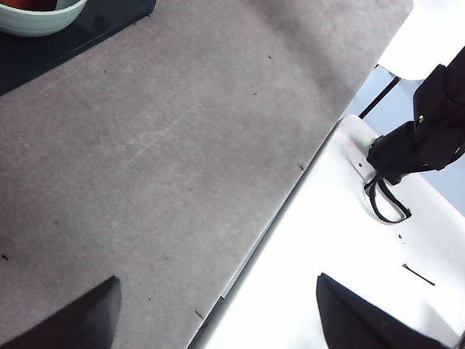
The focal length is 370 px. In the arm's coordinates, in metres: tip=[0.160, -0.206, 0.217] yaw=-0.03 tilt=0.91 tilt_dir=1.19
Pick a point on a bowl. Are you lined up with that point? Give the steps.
Bowl: at (7, 19)
Where the gripper would land, going straight down: (117, 346)
Error right in the image: about -0.124 m
Error up in the image: about 0.228 m
Image right, in the arm's axes = (cos(yaw), sin(yaw)) = (cos(-0.03), sin(-0.03)) = (1.000, -0.030)
Image up, in the arm's axes = (-sin(yaw), cos(yaw)) = (0.030, 1.000)
Move = error right * image right + error up * image up = -0.124 * (1.000, -0.030) + 0.228 * (0.030, 1.000) = (-0.117, 0.232) m
Goal = tip + move = (0.160, -0.206) + (-0.117, 0.232) = (0.043, 0.026) m
Distance to move = sqrt((-0.117)^2 + 0.232^2) = 0.260 m
Lined up (within 0.02 m)? 0.260 >= 0.02, so no
